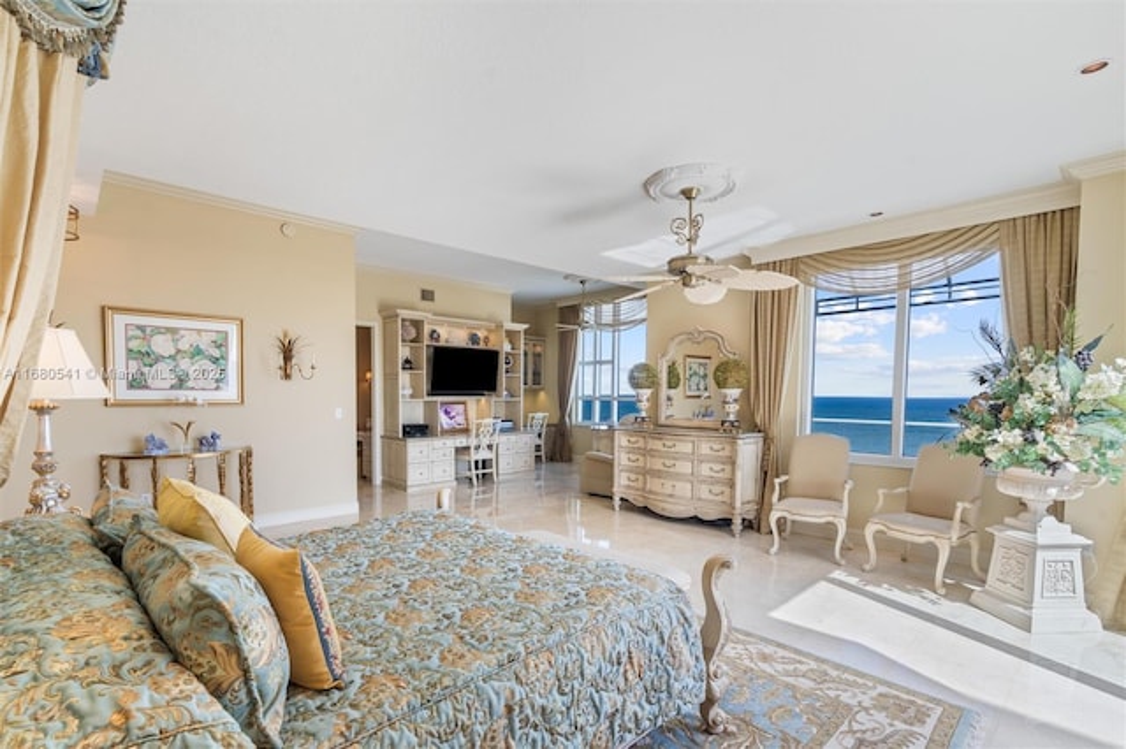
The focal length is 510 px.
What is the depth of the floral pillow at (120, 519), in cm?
178.5
